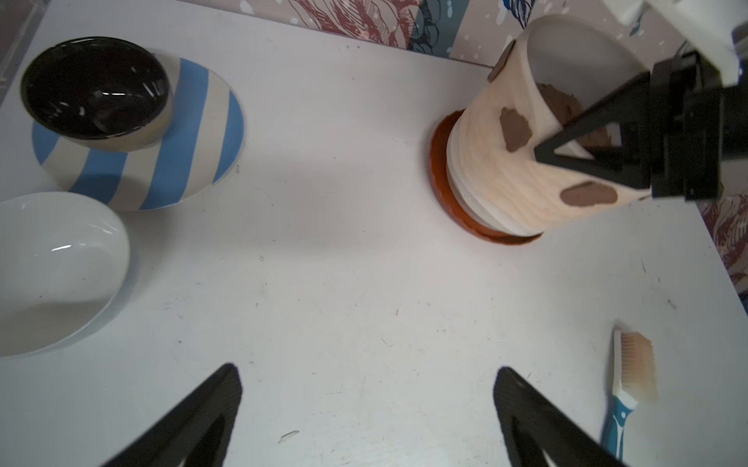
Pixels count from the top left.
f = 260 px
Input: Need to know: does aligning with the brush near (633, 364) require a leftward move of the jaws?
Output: no
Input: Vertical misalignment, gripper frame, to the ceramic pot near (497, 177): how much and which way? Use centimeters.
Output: 0.4 centimetres up
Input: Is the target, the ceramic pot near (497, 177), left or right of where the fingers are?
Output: right
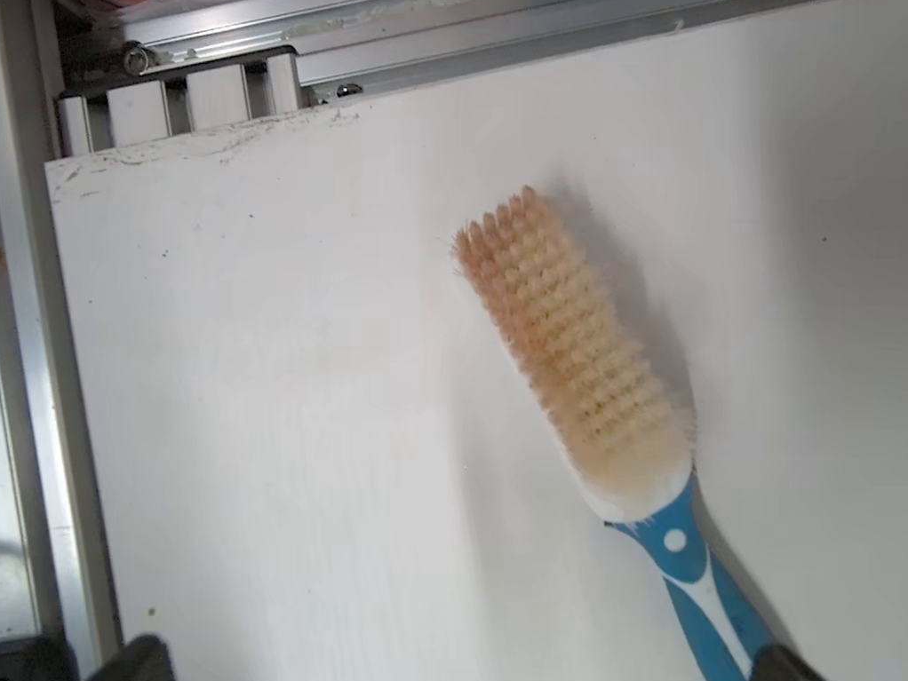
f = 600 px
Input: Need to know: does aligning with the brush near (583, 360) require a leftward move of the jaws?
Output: no
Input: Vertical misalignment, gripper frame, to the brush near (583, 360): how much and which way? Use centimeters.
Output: 0.9 centimetres up
